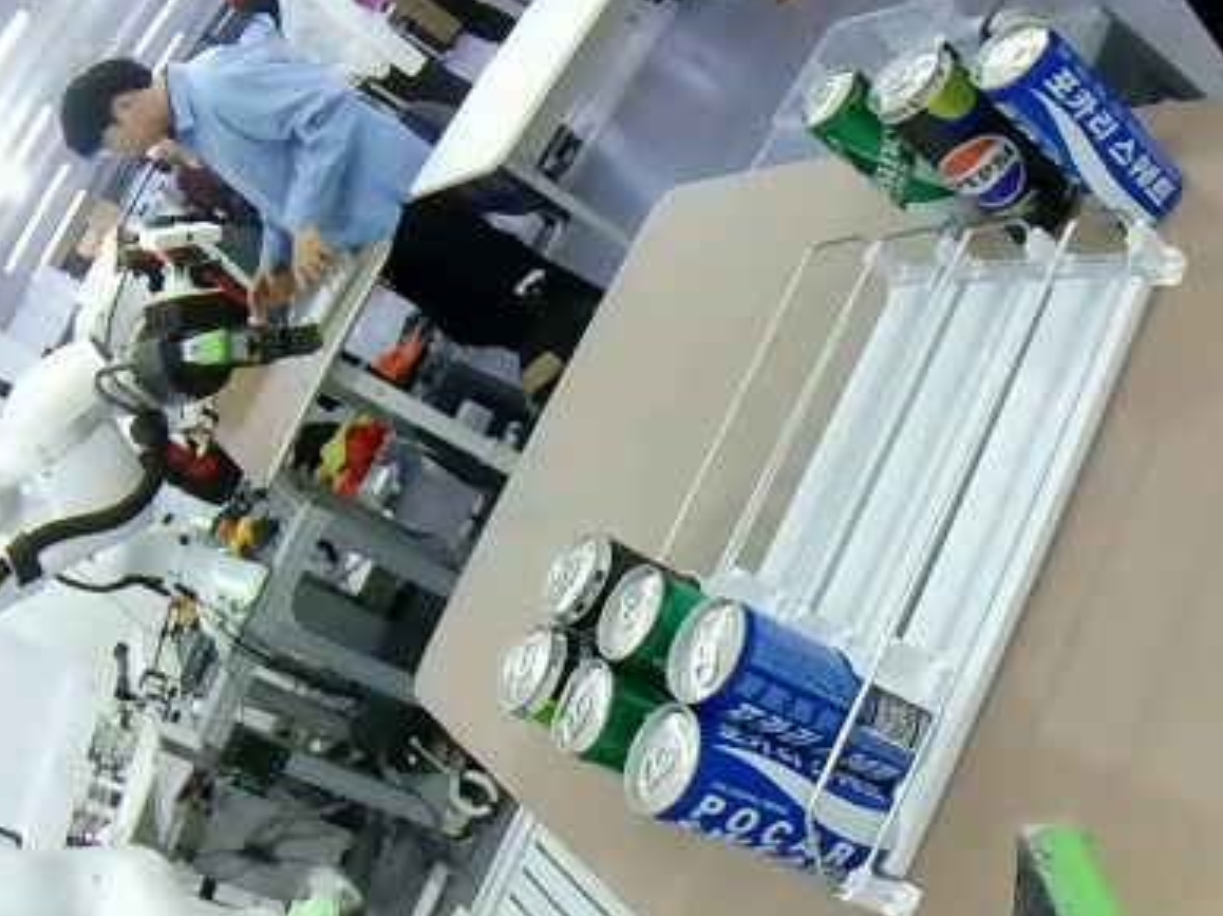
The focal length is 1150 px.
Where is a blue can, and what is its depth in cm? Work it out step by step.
Pixel: (746, 670)
Opposite edges: (774, 739), (821, 642)
Span in the image = sqrt((821 - 774)^2 + (739 - 642)^2) = 108 px
True span: about 5.0 cm
Distance from the camera = focal length * true span / span in the image = 1150 * 5.0 / 108 = 53.2 cm
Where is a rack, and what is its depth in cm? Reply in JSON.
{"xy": [898, 553], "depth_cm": 66.0}
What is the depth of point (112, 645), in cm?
302.2
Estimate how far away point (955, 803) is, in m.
0.560
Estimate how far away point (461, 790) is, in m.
2.822
